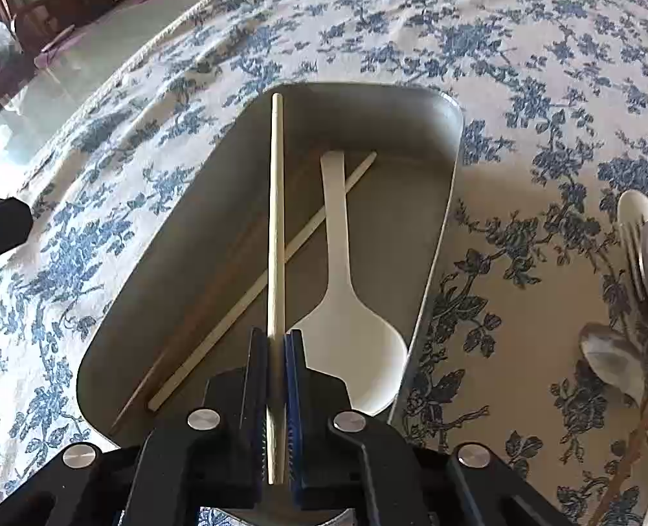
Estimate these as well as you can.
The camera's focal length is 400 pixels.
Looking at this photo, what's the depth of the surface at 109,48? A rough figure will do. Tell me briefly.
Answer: Estimated at 535 mm.
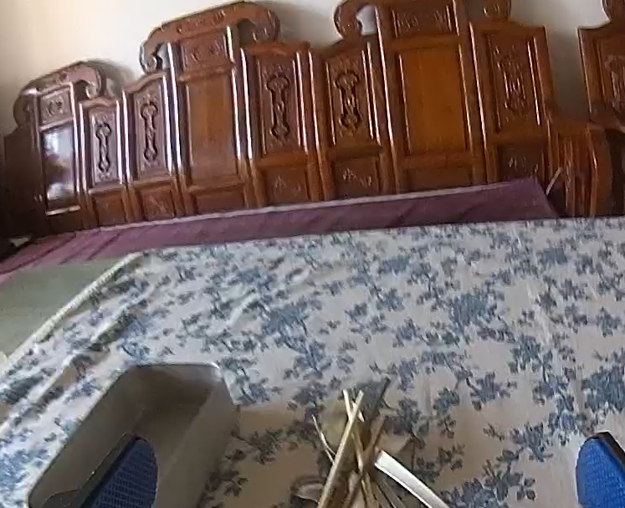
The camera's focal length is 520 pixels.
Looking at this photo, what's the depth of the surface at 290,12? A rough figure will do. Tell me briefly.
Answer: Estimated at 1519 mm.
